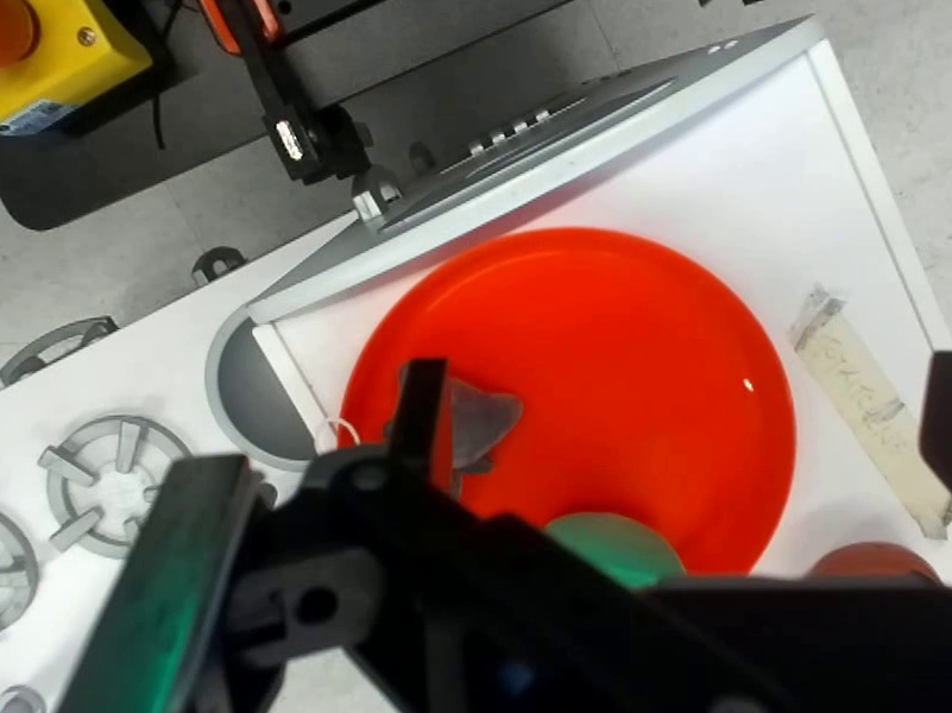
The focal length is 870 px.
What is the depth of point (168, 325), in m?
0.74
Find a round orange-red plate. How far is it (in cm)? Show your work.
Pixel: (574, 319)
Endpoints: (379, 327), (794, 440)
Apparent size = √((794 − 379)² + (440 − 327)²) = 430 px
True size ≈ 17.2 cm
Depth = focal length × true size / apparent size = 870 × 17.2 / 430 = 34.8 cm
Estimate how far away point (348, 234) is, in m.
0.49
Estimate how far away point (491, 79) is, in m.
1.11
